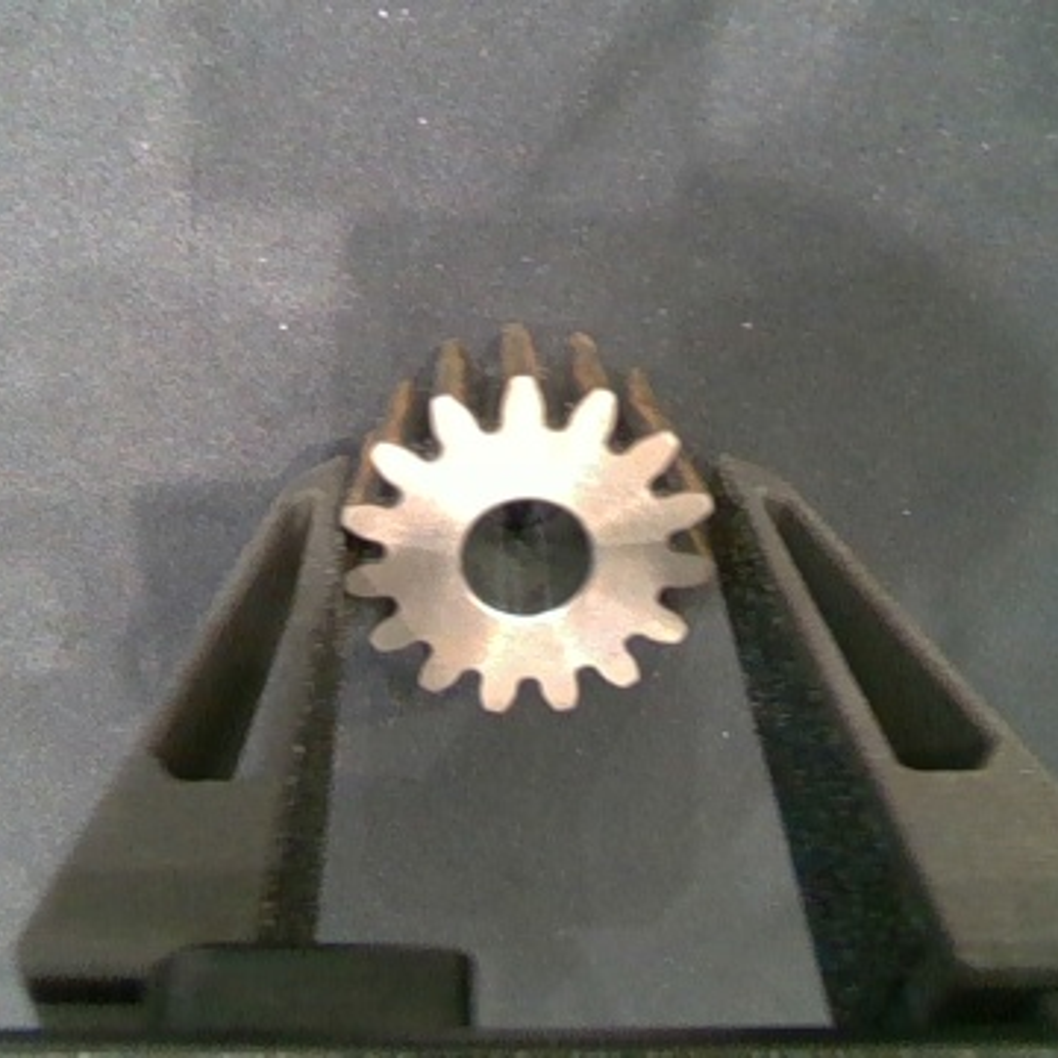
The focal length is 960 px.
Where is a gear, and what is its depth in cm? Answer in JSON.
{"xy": [518, 465], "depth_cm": 10.3}
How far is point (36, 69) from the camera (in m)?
0.110
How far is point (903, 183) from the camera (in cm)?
11.3
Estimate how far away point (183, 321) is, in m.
0.122
